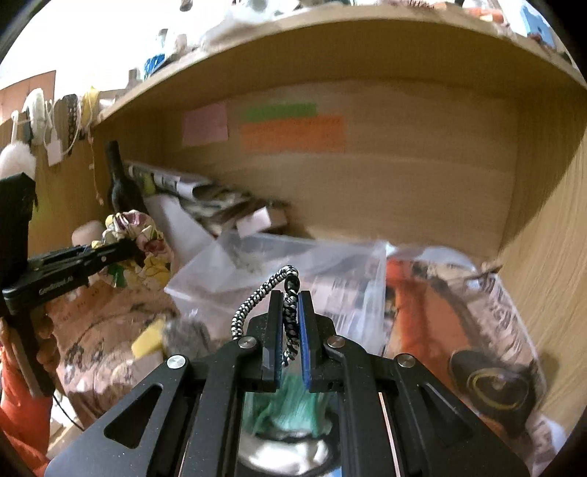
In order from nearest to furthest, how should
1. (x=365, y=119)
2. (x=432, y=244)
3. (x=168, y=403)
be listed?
(x=168, y=403) → (x=365, y=119) → (x=432, y=244)

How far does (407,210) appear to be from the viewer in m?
0.35

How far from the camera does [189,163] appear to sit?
1.625 ft

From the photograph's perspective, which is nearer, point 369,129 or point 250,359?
point 250,359

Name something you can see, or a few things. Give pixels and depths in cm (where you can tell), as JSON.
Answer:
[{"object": "newspaper-print mat", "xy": [110, 319], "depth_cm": 27.8}, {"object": "black-and-white braided band", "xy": [264, 294]}, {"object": "green cloth", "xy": [286, 407], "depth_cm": 15.0}, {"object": "clear bin", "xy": [330, 275]}]

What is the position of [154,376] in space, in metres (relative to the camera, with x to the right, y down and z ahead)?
(-0.043, 0.043, 0.055)

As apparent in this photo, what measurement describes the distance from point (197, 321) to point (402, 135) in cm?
38.9

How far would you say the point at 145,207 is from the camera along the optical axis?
354 millimetres

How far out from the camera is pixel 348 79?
0.28 metres

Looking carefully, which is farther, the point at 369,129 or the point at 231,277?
the point at 231,277

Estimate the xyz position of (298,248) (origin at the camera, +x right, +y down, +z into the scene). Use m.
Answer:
(0.015, 0.008, 0.346)

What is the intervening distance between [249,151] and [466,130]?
401mm

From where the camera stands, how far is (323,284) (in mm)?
354

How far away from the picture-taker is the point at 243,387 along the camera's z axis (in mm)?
65

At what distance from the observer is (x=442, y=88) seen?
22.4cm

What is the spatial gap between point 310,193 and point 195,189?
8.23 inches

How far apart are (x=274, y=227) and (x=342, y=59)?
0.30 meters

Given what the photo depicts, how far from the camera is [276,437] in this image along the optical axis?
0.14m
